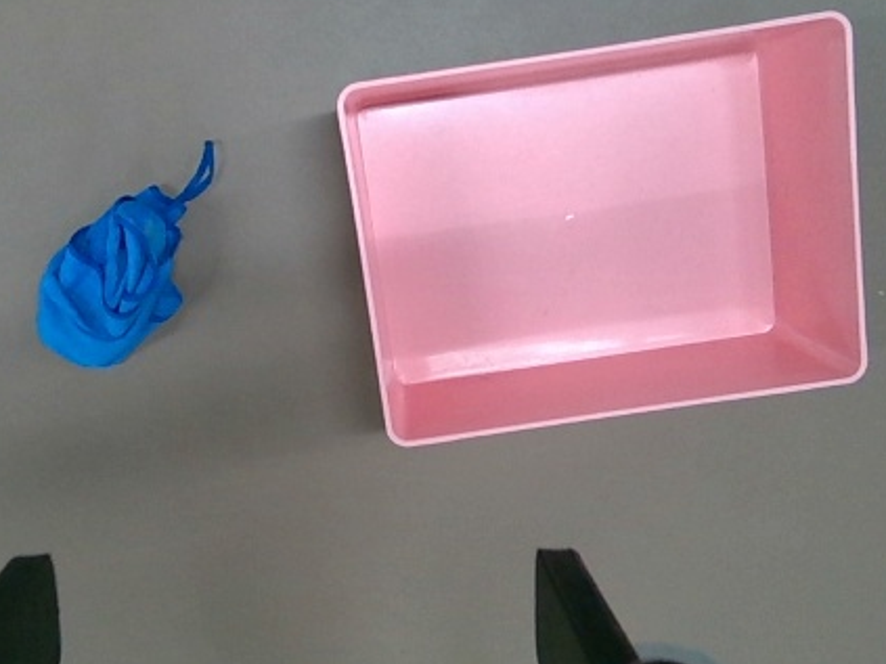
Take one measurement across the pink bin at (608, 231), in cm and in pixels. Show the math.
Physical size ≈ 33.4 cm
Opposite edges: (364, 268), (854, 194)
Apparent size = √((854 - 364)² + (268 - 194)²) = 496 px
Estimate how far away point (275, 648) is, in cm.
67.8
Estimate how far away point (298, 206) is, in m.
0.614
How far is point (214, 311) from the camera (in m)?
0.630
